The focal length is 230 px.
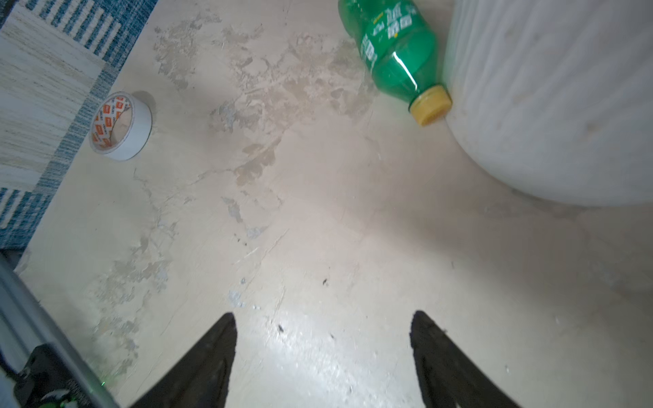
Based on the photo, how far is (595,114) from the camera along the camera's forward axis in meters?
0.100

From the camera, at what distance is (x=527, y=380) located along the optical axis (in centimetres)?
17.7

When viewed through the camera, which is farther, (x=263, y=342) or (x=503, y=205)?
(x=263, y=342)

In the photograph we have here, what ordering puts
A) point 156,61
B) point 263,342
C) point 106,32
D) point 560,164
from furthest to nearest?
point 106,32
point 156,61
point 263,342
point 560,164

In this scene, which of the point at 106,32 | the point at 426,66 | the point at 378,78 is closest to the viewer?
the point at 426,66

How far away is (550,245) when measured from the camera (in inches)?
7.40

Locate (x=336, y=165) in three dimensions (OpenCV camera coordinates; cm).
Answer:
(1.5, -3.7, 25.1)

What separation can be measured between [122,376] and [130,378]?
0.038 feet

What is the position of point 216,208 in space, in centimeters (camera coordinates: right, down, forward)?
(-13.0, 0.7, 28.3)

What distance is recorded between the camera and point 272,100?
28.9 cm

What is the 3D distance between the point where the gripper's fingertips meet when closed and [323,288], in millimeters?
140

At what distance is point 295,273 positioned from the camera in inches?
9.49

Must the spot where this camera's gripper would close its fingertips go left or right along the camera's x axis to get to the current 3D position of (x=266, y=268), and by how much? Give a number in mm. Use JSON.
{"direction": "left", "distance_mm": 60}

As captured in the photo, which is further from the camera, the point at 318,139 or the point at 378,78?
the point at 318,139

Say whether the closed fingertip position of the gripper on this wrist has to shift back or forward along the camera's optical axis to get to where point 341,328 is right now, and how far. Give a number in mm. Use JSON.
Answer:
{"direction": "forward", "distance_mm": 125}

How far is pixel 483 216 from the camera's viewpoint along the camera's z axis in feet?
0.671

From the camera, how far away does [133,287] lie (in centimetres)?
29.6

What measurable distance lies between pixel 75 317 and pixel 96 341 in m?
0.053

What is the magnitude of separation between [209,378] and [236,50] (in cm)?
36.3

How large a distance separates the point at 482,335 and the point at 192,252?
1.011 feet

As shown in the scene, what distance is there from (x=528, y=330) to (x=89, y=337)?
489 mm

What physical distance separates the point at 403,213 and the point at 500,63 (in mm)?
129

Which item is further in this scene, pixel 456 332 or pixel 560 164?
pixel 456 332

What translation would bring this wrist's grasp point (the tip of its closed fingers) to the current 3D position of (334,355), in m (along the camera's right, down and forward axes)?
(0.012, 0.085, 0.122)

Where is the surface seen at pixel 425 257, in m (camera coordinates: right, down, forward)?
(0.095, 0.048, 0.211)

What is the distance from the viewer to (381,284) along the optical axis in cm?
21.7

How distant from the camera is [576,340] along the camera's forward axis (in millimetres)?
173
